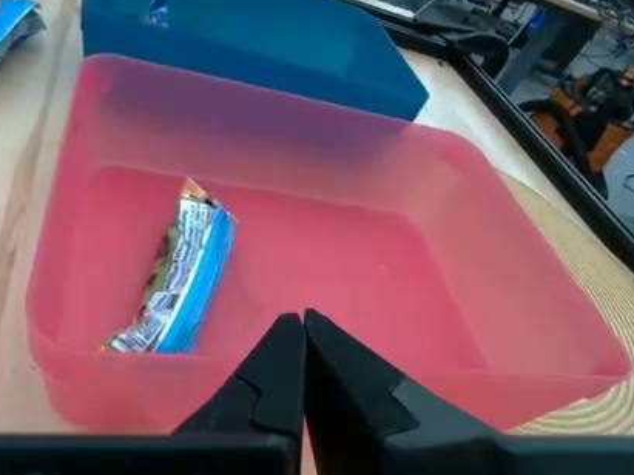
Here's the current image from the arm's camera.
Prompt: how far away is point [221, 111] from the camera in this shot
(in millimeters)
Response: 274 millimetres

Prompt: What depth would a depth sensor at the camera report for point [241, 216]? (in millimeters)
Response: 289 millimetres

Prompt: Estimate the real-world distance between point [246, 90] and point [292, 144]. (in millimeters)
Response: 46 millimetres

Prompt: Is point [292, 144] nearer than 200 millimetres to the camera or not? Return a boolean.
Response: False

